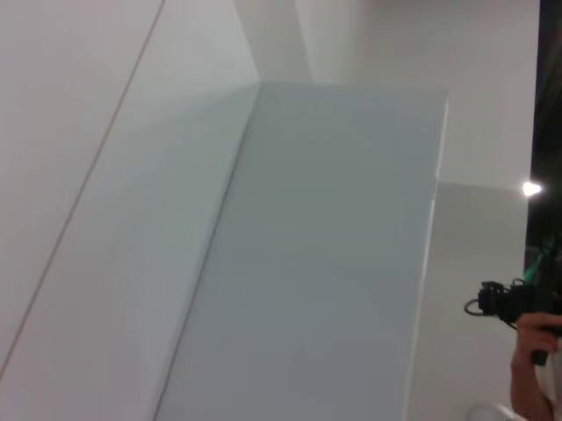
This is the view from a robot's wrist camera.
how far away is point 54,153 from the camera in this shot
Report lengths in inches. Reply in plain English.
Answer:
In camera coordinates, point 54,153 has a depth of 21.5 inches.
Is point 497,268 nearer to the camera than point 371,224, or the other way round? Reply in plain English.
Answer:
Comparing how far point 371,224 and point 497,268 are from the camera, the nearer is point 371,224.
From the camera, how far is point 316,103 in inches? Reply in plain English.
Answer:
The photo places point 316,103 at a depth of 40.0 inches.
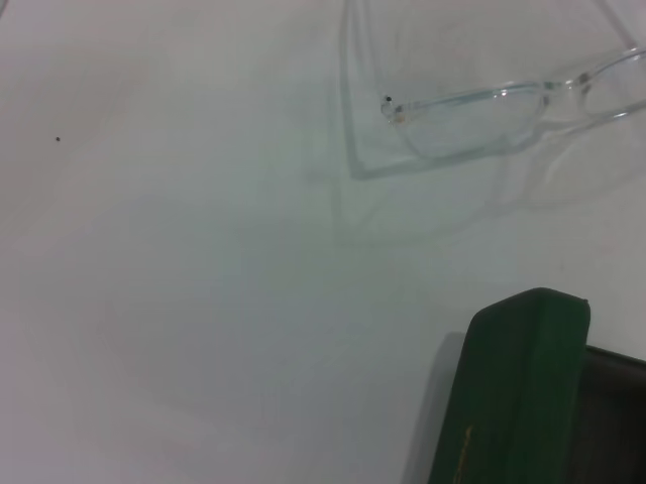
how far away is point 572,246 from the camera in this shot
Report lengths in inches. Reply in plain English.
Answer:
In camera coordinates, point 572,246 has a depth of 10.5 inches.
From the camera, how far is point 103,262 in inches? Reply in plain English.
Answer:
The photo places point 103,262 at a depth of 11.9 inches.
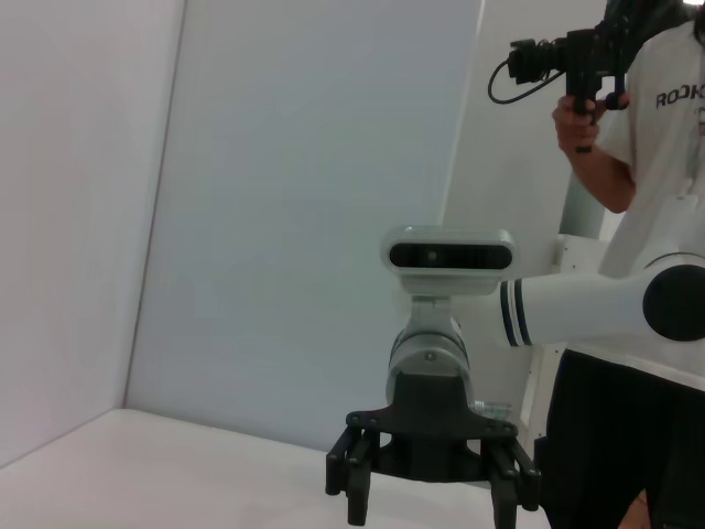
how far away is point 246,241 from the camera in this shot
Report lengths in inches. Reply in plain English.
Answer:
In camera coordinates, point 246,241 has a depth of 33.1 inches.
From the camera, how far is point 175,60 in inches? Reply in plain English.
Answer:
The photo places point 175,60 at a depth of 32.9 inches.
